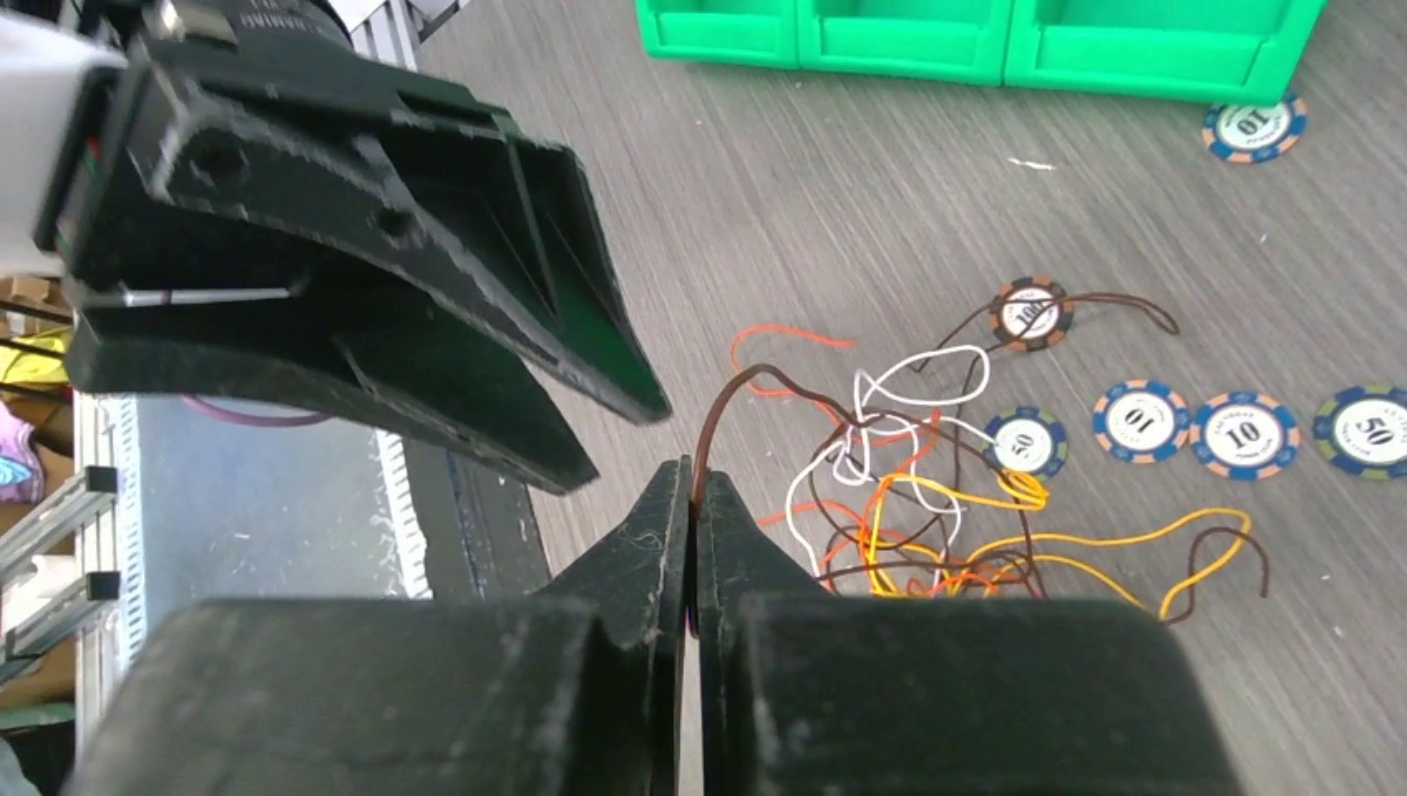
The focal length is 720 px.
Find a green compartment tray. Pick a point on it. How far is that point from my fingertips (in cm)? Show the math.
Where the fingertips would meet: at (692, 481), depth ≈ 14.9 cm
Green compartment tray: at (1203, 50), depth ≈ 32.0 cm
Forward = object depth − fingertip depth = 32.0 − 14.9 = 17.1 cm
Right of the fingertips ≈ 22.7 cm
Down from the fingertips ≈ -17.5 cm
Distance = √(forward² + right² + down²) = √(17.1² + 22.7² + (-17.5)²) = 33.4 cm
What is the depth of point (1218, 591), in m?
0.314
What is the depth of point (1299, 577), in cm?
30.2
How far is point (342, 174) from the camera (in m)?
0.137
